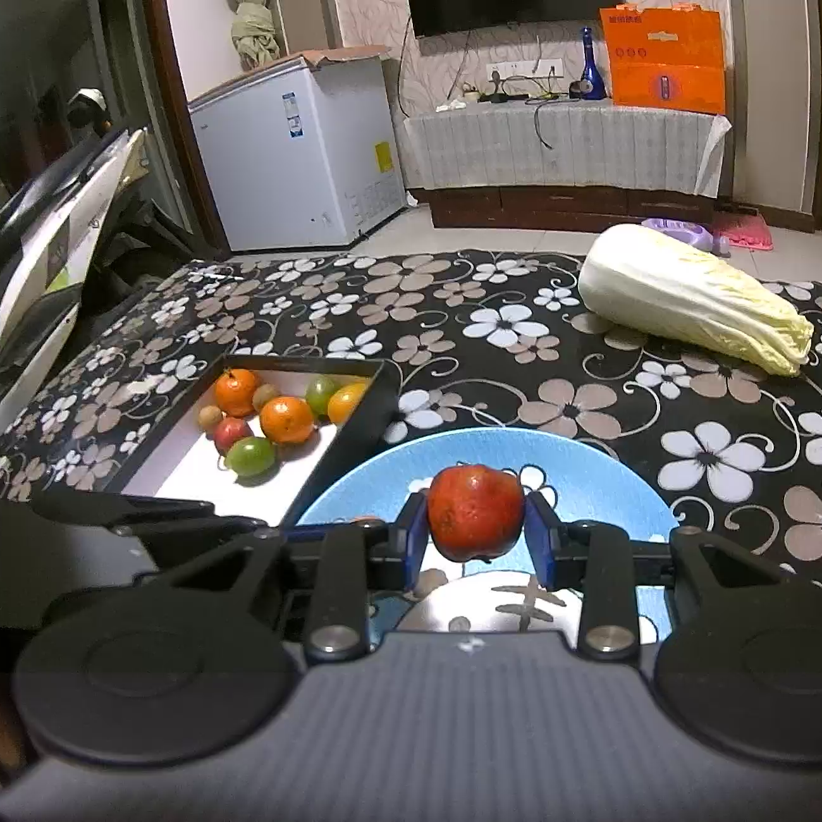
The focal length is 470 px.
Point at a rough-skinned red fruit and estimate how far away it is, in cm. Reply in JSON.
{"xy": [476, 511], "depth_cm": 13.1}
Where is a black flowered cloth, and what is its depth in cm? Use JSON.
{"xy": [781, 456], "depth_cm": 26.5}
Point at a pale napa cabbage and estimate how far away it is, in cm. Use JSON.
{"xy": [695, 296], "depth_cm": 33.1}
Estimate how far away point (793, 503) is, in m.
0.235
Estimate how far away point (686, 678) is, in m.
0.045
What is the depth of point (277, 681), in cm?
4.3
